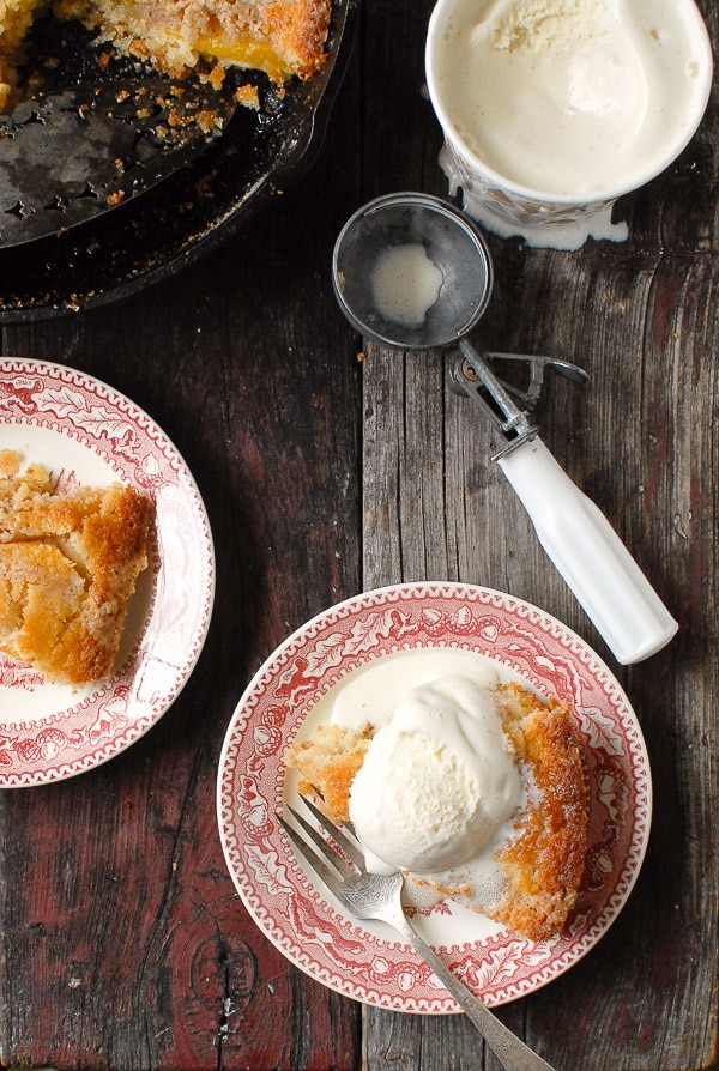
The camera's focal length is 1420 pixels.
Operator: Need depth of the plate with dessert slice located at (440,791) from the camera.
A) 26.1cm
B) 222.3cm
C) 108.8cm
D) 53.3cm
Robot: D)
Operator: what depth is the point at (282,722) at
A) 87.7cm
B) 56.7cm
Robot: B)
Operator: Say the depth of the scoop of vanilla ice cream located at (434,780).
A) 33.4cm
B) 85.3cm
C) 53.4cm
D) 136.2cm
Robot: C)
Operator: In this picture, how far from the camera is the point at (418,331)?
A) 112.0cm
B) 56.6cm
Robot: B)
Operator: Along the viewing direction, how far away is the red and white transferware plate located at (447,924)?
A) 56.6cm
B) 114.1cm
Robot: A)
